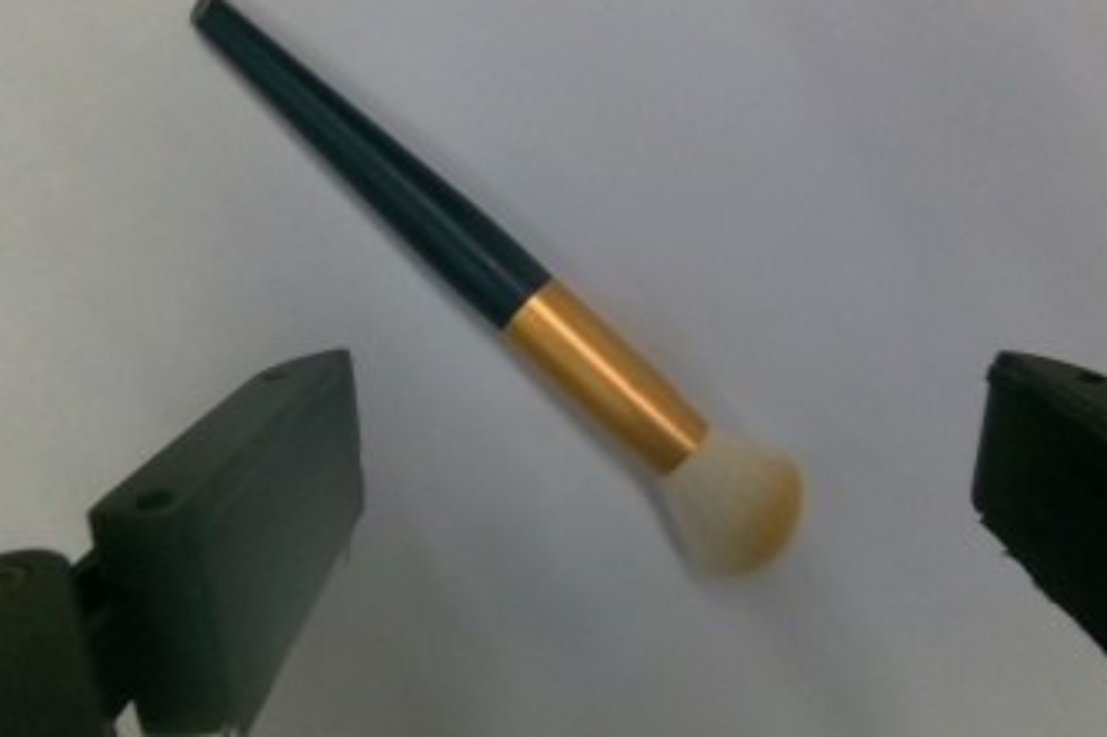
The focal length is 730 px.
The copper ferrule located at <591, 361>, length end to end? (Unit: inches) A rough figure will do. 2 in
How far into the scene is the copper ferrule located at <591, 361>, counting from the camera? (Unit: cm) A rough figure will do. 15 cm
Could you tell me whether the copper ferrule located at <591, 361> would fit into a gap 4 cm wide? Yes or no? yes
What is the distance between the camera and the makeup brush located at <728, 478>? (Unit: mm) 147 mm
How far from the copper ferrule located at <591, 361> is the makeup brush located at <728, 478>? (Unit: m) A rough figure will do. 0.04 m
